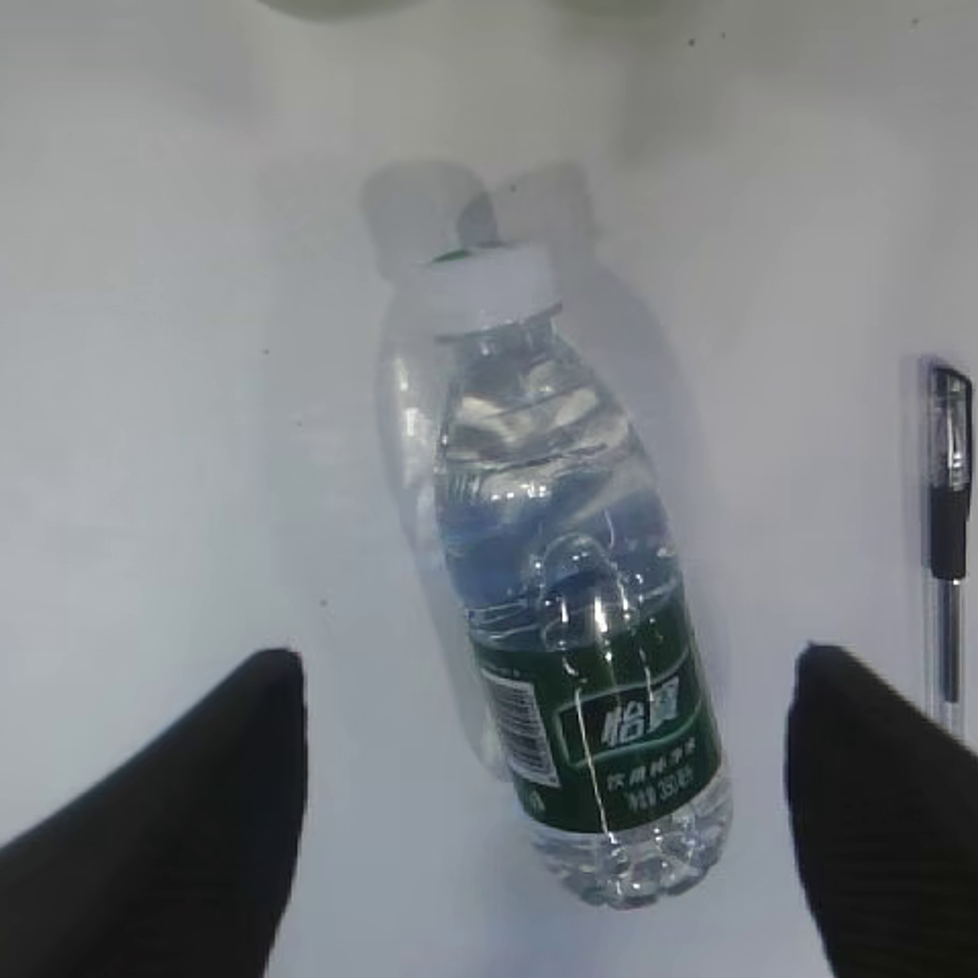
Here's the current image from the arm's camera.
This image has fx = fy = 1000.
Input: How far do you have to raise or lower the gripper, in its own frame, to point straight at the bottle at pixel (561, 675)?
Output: Down: 6.6 cm.
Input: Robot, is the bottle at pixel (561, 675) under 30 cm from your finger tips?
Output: Yes.
